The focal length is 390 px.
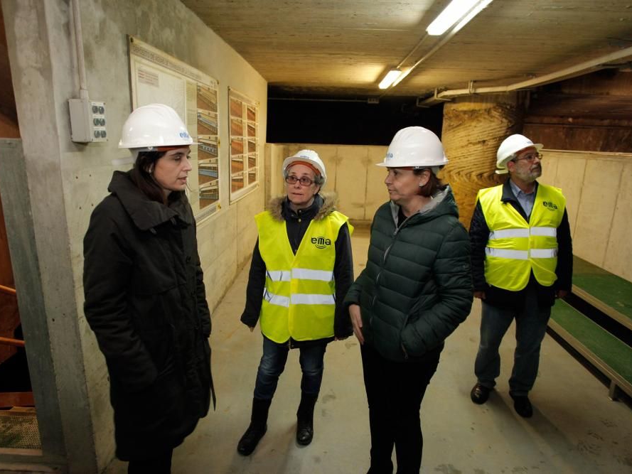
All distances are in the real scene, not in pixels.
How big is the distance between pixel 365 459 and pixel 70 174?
1.99 meters

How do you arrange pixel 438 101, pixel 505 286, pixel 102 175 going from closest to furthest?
pixel 102 175
pixel 505 286
pixel 438 101

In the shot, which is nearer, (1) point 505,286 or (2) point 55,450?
(2) point 55,450

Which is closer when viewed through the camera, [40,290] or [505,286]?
[40,290]

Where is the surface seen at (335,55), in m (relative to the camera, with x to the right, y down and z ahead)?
(0.21, -2.01, 4.31)

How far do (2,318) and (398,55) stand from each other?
461 centimetres

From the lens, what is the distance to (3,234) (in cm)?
344

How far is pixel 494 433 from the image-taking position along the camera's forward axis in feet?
7.64

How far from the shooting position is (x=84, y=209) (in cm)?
169

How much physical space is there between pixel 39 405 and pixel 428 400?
2.23m

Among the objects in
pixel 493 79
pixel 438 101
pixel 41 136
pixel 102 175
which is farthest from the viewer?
pixel 438 101

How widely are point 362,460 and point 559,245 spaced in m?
1.68

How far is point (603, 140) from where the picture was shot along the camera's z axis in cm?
680

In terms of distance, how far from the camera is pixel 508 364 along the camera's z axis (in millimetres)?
3093

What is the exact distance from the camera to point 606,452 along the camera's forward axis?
2205 mm

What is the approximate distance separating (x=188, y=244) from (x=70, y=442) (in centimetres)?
119

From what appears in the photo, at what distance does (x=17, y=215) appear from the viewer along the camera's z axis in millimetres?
1591

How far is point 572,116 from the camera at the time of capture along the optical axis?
6.44m

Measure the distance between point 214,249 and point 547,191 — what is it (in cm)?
269

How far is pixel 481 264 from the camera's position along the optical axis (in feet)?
7.80

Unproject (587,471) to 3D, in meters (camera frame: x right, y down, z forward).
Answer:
(1.44, 1.24, 2.07)

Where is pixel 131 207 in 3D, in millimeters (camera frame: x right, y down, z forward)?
(-572, -93, 1206)

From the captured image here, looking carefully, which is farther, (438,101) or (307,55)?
(438,101)
